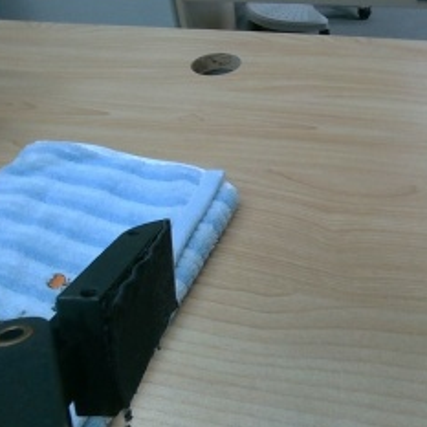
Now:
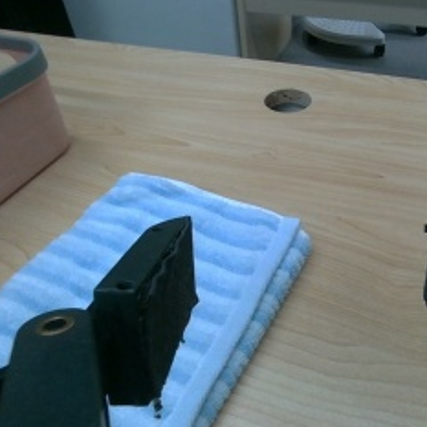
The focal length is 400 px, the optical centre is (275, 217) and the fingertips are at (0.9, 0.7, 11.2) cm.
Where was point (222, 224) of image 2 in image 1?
[140, 184]
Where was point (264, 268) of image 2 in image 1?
[184, 223]
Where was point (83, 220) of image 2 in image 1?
out of view
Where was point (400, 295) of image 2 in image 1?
[336, 240]
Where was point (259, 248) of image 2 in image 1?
[179, 203]
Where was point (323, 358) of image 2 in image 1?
[253, 311]
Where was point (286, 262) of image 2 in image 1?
[209, 215]
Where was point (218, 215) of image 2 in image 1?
[135, 175]
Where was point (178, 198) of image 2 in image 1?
[91, 162]
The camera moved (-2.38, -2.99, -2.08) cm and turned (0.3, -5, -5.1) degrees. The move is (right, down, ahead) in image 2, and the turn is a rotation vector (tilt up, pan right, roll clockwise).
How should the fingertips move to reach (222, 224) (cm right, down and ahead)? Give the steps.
Match in image 1: (140, 184)
Lens distortion: small
With the camera's turn undone = (140, 184) rotated by (-0.3, 5, 5.1) degrees = (181, 177)
Shift in y = 177 - 224 = -47 px
Pixels from centre = 177 - 217 = -40 px
Depth = (focal length × move down - pixels from centre × move ahead) / shift = (400 × (-2.99) - (-40) × (-2.08)) / (-47) = (-1196 - 83.2) / (-47) = -1279.2 / (-47) = 27.2 cm
Right of the camera = (x - centre x) × depth / focal length = (222 - 275) × 27.2 / 400 = -3.6 cm
Down from the camera = (y - centre y) × depth / focal length = (224 - 217) × 27.2 / 400 = 0.5 cm
Offset = (right, down, depth) - fingertips = (-3.6, 0.5, 27.2) - (0.9, 0.7, 11.2) = (-4.5, -0.2, 16.0) cm
Between the fingers? no
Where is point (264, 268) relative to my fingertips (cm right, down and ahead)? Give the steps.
Match in image 1: (184, 223)
Lens distortion: small
With the camera's turn undone = (184, 223) rotated by (-0.3, 5, 5.1) degrees = (220, 219)
Shift in y = 219 - 268 = -49 px
Pixels from centre = 219 - 217 = 2 px
Depth = (focal length × move down - pixels from centre × move ahead) / shift = (400 × (-2.99) - 2 × (-2.08)) / (-49) = (-1196 - (-4.16)) / (-49) = -1191.84 / (-49) = 24.3 cm
Right of the camera = (x - centre x) × depth / focal length = (264 - 275) × 24.3 / 400 = -0.7 cm
Down from the camera = (y - centre y) × depth / focal length = (268 - 217) × 24.3 / 400 = 3.1 cm
Offset = (right, down, depth) - fingertips = (-0.7, 3.1, 24.3) - (0.9, 0.7, 11.2) = (-1.6, 2.4, 13.1) cm
Between the fingers? no
